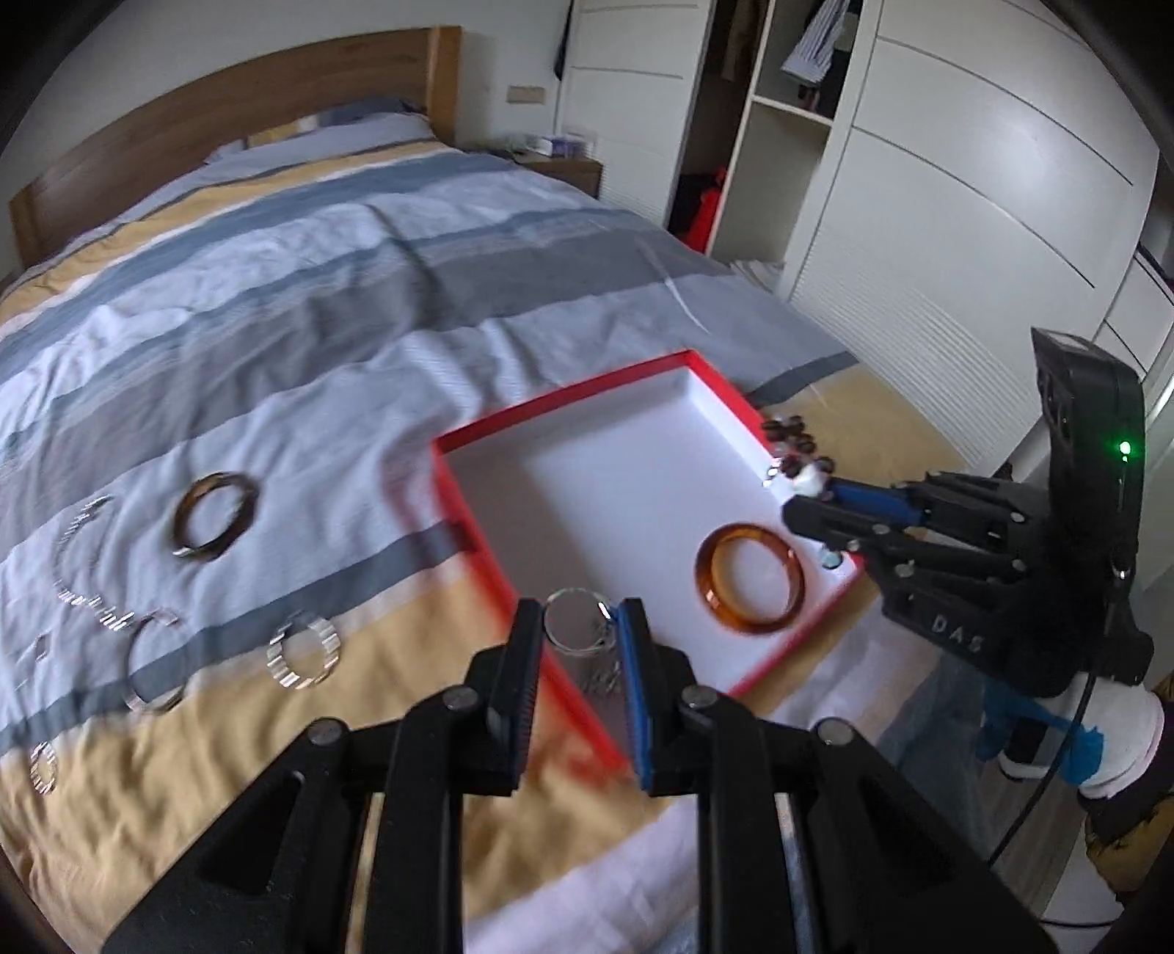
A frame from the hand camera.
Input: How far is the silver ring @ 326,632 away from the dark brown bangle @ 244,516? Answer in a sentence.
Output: The estimated distance from the dark brown bangle @ 244,516 to the silver ring @ 326,632 is 11.0 centimeters.
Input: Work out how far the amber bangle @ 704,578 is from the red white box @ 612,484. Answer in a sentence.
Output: The distance of the amber bangle @ 704,578 from the red white box @ 612,484 is about 8.5 centimeters.
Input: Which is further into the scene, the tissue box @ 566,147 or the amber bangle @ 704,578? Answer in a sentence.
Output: Of the tissue box @ 566,147 and the amber bangle @ 704,578, the camera is farther from the tissue box.
